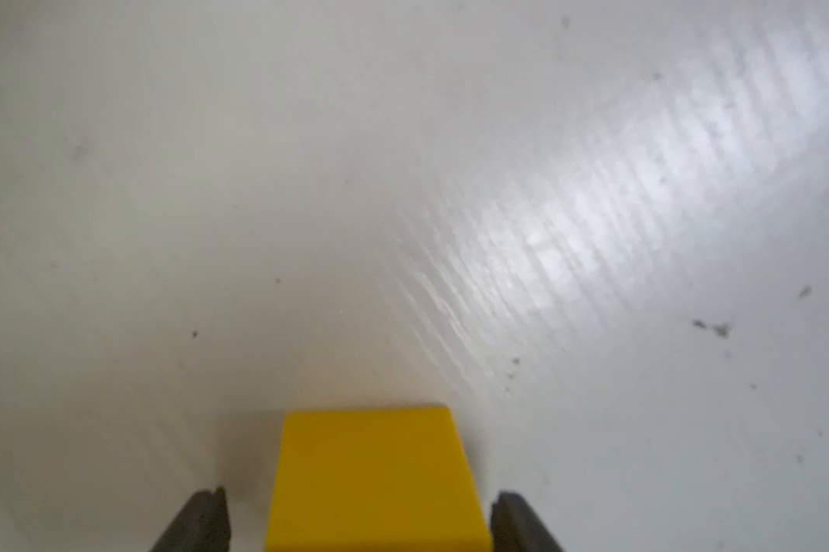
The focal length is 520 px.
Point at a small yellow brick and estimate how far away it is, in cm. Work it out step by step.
Location: (378, 532)
Edges: (268, 534), (487, 525)
Size in the image = sqrt((487 - 268)^2 + (534 - 525)^2) = 219 px
Real size ≈ 3.1 cm
Distance from the camera = focal length * real size / size in the image = 520 * 3.1 / 219 = 7.4 cm
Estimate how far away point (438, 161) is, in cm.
8.5
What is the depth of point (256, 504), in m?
0.103
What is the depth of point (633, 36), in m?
0.080
